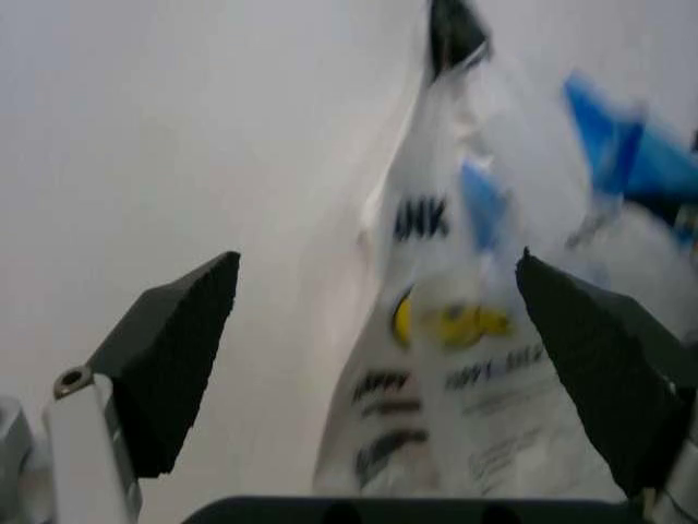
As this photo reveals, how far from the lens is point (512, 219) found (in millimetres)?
401

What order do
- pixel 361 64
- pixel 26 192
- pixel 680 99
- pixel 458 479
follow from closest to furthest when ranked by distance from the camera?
pixel 26 192 → pixel 361 64 → pixel 458 479 → pixel 680 99

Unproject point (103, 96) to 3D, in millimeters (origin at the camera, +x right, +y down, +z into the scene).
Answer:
(-184, -96, 264)

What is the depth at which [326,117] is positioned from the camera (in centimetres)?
33.2

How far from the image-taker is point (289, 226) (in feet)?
1.092

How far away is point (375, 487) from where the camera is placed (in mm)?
394

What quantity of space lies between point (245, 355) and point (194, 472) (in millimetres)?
95

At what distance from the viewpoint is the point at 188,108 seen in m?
0.287

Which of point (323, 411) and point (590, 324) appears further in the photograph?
point (323, 411)

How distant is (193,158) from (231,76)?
61mm

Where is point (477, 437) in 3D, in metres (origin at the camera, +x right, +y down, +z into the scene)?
(0.152, 0.149, 0.411)

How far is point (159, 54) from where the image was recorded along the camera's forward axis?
274 millimetres

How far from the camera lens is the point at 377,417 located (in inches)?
15.21

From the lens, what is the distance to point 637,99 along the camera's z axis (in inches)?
19.45

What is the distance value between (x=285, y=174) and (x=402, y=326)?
6.73 inches

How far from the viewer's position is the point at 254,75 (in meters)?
0.303

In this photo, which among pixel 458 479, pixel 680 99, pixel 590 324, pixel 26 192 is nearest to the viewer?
pixel 590 324

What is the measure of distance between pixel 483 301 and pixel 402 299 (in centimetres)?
8.9

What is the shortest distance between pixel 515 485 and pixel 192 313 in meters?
0.468

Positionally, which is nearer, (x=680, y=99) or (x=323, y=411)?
(x=323, y=411)

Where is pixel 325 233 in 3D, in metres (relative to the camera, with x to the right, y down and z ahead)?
(-0.021, -0.024, 0.347)

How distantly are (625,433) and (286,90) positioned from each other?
0.300 m
